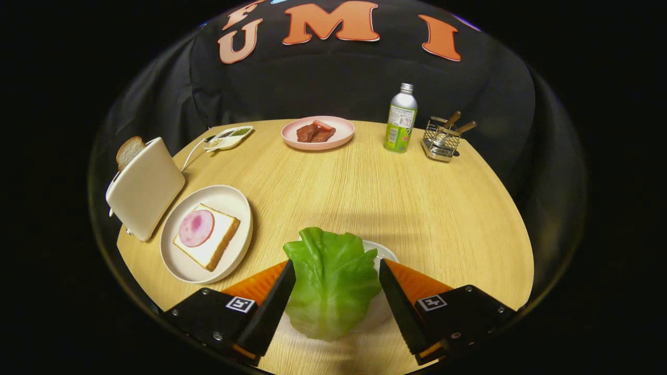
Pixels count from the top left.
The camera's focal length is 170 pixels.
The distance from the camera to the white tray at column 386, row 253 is 19.0 cm.
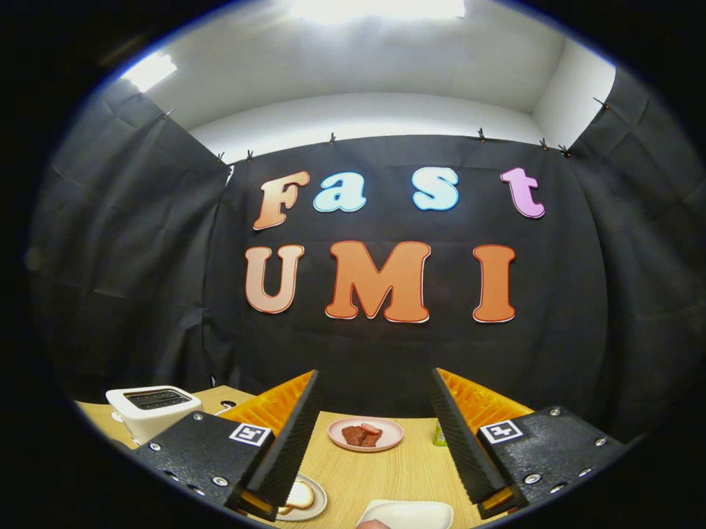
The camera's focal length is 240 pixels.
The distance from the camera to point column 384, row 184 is 101.6 cm.
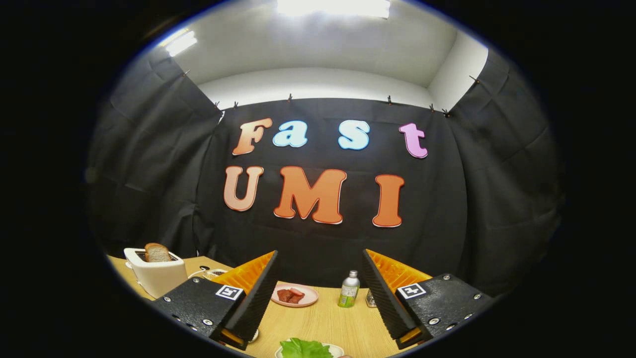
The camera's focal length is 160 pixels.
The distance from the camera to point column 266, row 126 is 113.0 cm.
